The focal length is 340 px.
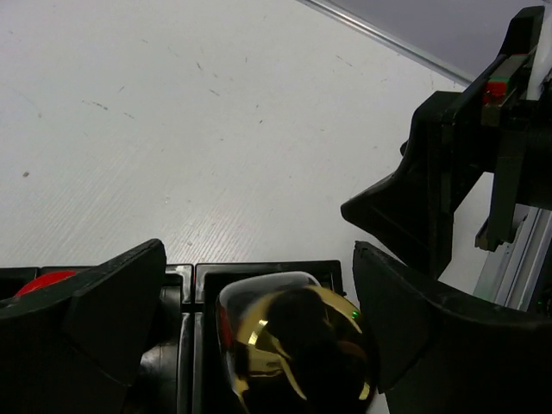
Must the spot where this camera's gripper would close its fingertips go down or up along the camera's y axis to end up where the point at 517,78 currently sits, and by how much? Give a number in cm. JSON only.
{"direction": "up", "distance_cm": 7.2}

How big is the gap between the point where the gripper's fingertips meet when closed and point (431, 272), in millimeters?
102

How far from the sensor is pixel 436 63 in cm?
45.7

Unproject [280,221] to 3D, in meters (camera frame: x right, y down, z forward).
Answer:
(0.012, 0.012, 0.370)

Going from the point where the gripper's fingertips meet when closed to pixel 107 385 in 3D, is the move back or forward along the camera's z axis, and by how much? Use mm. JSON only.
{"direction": "back", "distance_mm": 51}

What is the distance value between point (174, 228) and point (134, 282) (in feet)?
0.819

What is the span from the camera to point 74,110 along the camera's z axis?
1.291ft

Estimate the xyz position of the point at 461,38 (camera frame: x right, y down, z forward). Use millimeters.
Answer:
(262, -235, 458)

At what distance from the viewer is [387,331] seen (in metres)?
0.104

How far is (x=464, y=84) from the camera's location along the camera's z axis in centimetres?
44.5

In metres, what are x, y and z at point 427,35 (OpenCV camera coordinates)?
(0.225, -0.249, 0.478)

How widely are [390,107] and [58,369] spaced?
43.1cm

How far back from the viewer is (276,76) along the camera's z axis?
1.395ft

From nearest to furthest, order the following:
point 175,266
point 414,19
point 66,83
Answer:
1. point 175,266
2. point 66,83
3. point 414,19

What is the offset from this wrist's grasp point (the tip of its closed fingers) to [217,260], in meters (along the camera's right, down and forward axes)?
(-0.048, 0.036, 0.203)

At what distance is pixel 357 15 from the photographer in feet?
1.585

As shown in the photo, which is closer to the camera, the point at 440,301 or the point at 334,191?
the point at 440,301

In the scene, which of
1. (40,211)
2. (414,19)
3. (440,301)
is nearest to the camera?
(440,301)

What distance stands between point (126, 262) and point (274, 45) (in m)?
0.405

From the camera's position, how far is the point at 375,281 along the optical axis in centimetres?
11.5

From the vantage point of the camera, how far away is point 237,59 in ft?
1.409

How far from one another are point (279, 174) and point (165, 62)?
0.676 ft

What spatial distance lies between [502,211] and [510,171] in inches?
0.95

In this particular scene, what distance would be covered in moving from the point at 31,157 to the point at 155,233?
0.551ft

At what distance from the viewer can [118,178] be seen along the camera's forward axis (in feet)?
1.221

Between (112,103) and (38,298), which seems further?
(112,103)

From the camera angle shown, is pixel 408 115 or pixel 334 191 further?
pixel 408 115
